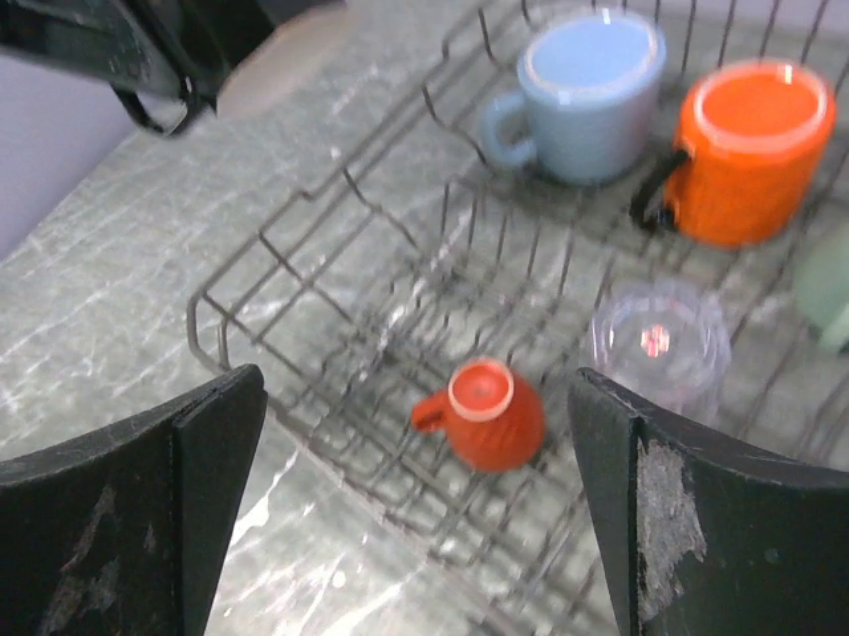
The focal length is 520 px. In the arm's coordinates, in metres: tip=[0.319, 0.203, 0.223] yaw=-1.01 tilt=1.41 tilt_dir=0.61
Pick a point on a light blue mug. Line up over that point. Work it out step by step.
Light blue mug: at (590, 73)
Spot straight below the gripper: (526, 503)
Error right in the picture: about 0.080 m
Error up in the picture: about 0.264 m
Picture right, in the arm's axes = (cos(yaw), sin(yaw)) = (cos(-1.01), sin(-1.01)) = (0.532, -0.847)
Picture up, in the arm's axes = (-sin(yaw), cos(yaw)) = (0.847, 0.532)
Move = error right * picture right + error up * picture up = 0.080 * (0.532, -0.847) + 0.264 * (0.847, 0.532) = (0.266, 0.073) m
New position = tip + move = (0.319, 0.203) + (0.266, 0.073) = (0.585, 0.276) m
Distance to move = sqrt(0.266^2 + 0.073^2) = 0.276 m
Already lined up (within 0.02 m)? 0.276 >= 0.02, so no
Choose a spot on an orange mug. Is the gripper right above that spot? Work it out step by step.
Orange mug: at (756, 126)
Spot straight below the gripper: (526, 503)
Error right in the picture: about 0.164 m
Error up in the picture: about 0.188 m
Picture right, in the arm's axes = (cos(yaw), sin(yaw)) = (cos(-1.01), sin(-1.01)) = (0.532, -0.847)
Picture up, in the arm's axes = (-sin(yaw), cos(yaw)) = (0.847, 0.532)
Move = error right * picture right + error up * picture up = 0.164 * (0.532, -0.847) + 0.188 * (0.847, 0.532) = (0.246, -0.039) m
New position = tip + move = (0.319, 0.203) + (0.246, -0.039) = (0.565, 0.164) m
Distance to move = sqrt(0.246^2 + (-0.039)^2) = 0.249 m
Lined up (within 0.02 m)? 0.249 >= 0.02, so no
